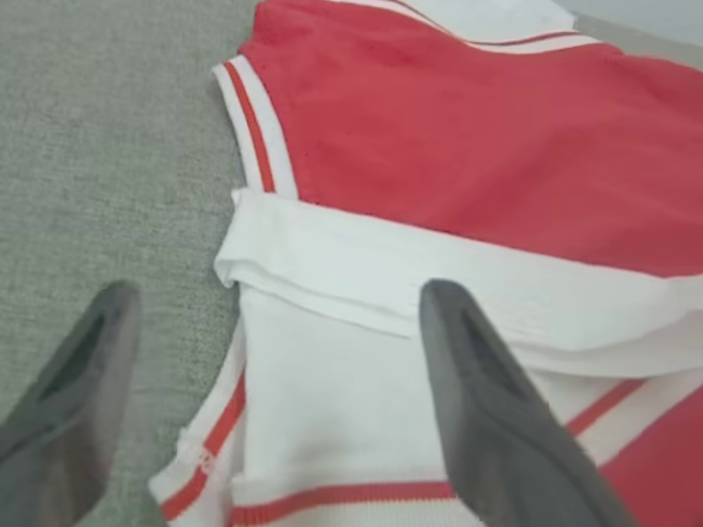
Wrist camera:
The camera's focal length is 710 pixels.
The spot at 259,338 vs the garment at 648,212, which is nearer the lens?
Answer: The spot at 259,338.
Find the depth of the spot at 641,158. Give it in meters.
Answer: 0.276 m.
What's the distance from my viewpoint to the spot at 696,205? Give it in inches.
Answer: 10.3 in.
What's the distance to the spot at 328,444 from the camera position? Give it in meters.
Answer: 0.147 m.
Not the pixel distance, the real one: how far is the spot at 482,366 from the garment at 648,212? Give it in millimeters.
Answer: 176 mm.
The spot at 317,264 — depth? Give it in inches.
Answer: 6.9 in.
